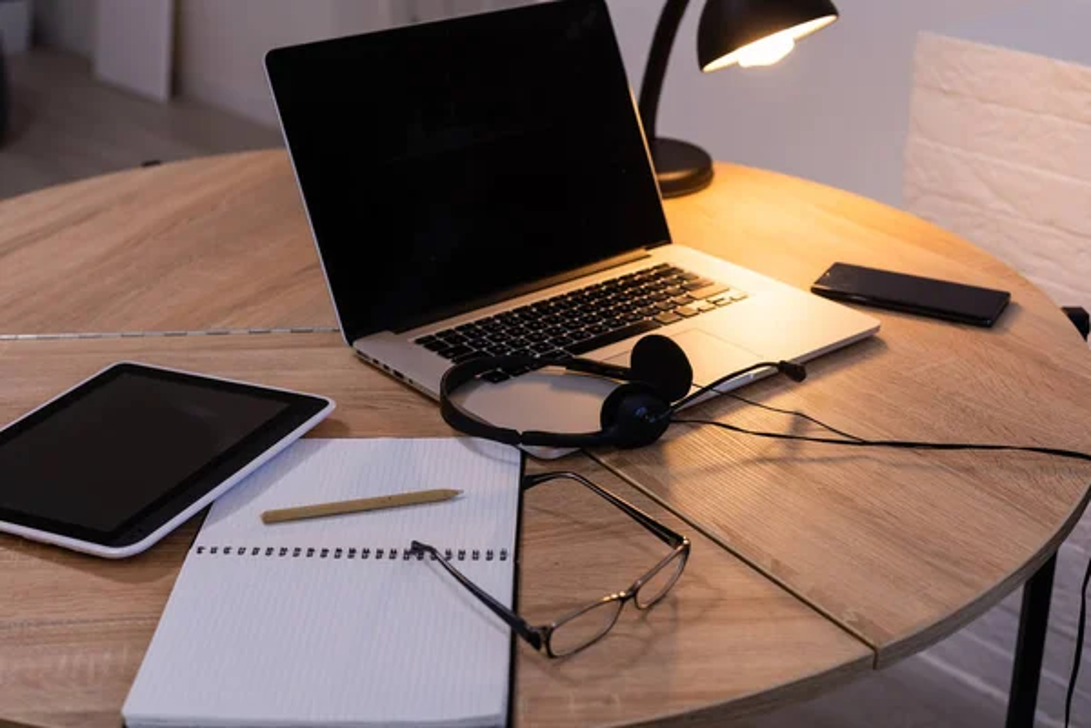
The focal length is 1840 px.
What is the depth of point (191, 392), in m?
1.202
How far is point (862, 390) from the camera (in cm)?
122.5
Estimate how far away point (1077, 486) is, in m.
1.111
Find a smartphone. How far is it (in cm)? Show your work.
Location: (911, 293)
Endpoints: (815, 281), (1002, 308)
Apparent size = √((1002 − 815)² + (308 − 281)²) = 189 px
True size ≈ 13.9 cm
Depth = focal length × true size / apparent size = 1840 × 13.9 / 189 = 135.3 cm
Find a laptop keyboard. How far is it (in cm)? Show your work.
Location: (582, 319)
Endpoints: (419, 344), (739, 290)
Apparent size = √((739 − 419)² + (344 − 290)²) = 325 px
True size ≈ 23.1 cm
Depth = focal length × true size / apparent size = 1840 × 23.1 / 325 = 130.8 cm
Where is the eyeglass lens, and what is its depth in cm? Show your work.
Location: (584, 626)
Endpoints: (550, 648), (622, 603)
Apparent size = √((622 − 550)² + (648 − 603)²) = 85 px
True size ≈ 4.7 cm
Depth = focal length × true size / apparent size = 1840 × 4.7 / 85 = 101.7 cm
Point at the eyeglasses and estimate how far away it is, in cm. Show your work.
Location: (599, 610)
Endpoints: (482, 603), (686, 559)
Apparent size = √((686 − 482)² + (603 − 559)²) = 209 px
True size ≈ 11.4 cm
Depth = focal length × true size / apparent size = 1840 × 11.4 / 209 = 100.4 cm
